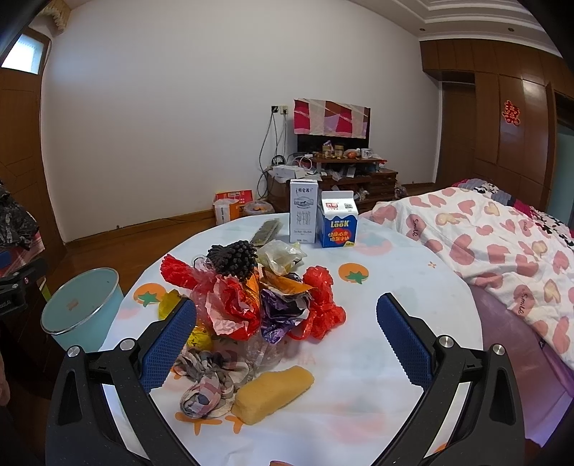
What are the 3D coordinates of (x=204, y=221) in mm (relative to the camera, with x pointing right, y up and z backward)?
(-768, 126, -2041)

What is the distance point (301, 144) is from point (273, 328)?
2.094 m

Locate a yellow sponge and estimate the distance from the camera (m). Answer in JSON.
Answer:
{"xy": [273, 393], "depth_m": 0.153}

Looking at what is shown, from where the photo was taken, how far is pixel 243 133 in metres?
1.925

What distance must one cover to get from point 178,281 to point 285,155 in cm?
213.3

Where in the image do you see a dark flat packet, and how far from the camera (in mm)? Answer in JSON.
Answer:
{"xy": [267, 231], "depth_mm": 485}

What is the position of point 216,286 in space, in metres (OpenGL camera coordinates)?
(-0.067, -0.051, -0.208)

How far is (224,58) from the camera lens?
1.507 m

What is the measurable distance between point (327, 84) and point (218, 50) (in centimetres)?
121.2

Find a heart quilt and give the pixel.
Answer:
(502,243)

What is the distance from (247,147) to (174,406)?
2125 mm

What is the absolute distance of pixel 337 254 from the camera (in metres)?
0.424

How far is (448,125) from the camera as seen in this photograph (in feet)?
9.121

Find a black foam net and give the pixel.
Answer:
[233, 260]

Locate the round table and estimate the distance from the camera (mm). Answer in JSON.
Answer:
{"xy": [395, 280], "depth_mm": 340}

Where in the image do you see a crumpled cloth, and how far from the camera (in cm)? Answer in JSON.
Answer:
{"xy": [212, 380], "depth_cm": 16.6}

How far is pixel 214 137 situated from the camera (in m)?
1.835

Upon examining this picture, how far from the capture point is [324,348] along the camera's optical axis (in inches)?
9.31

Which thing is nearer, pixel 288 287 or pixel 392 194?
pixel 288 287

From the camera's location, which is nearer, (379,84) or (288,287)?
(288,287)

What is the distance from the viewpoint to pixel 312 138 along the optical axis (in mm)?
2054

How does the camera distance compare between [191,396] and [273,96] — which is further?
[273,96]

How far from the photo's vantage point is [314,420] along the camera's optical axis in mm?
153
